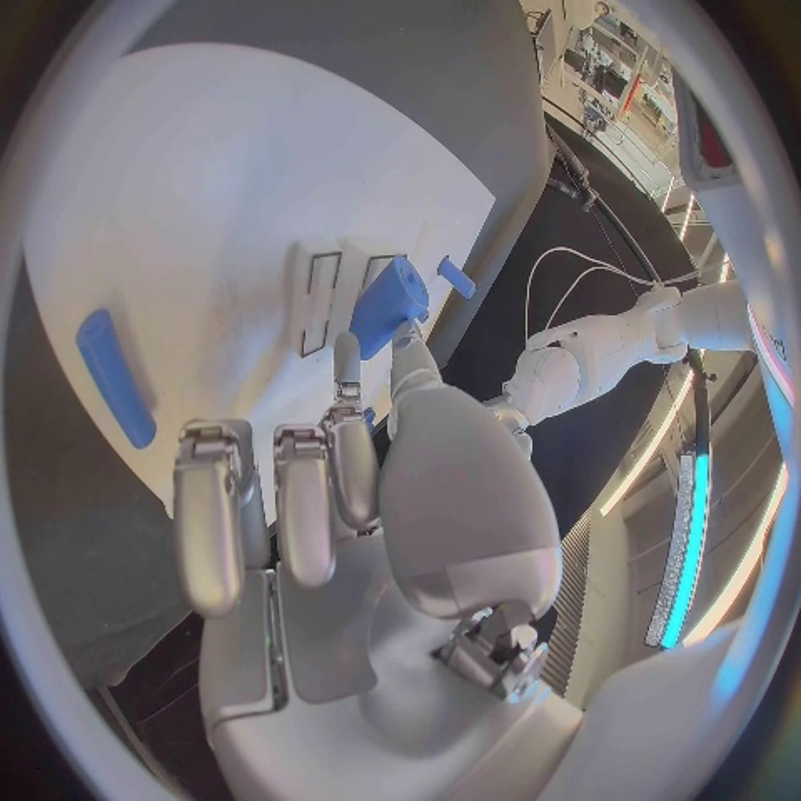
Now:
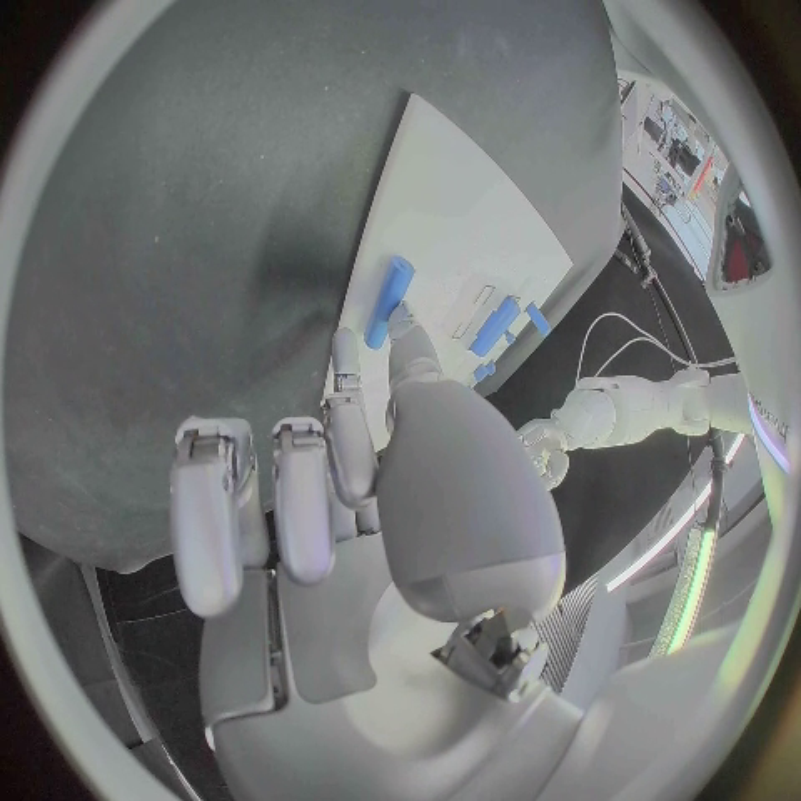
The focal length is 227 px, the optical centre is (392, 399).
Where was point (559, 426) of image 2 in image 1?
[513, 404]
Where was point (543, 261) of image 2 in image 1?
[439, 200]
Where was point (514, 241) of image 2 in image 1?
[355, 181]
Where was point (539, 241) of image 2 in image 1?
[417, 169]
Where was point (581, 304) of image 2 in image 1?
[520, 246]
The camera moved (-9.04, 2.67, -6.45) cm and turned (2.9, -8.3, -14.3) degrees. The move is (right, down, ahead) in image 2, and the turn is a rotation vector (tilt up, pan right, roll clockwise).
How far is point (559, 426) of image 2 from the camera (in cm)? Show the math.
Same point in image 1: (513, 404)
Lens distortion: too large to triangulate
Depth ≈ 37.4 cm
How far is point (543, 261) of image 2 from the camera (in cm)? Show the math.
Same point in image 1: (439, 200)
Lens distortion: too large to triangulate
Depth ≈ 22.0 cm
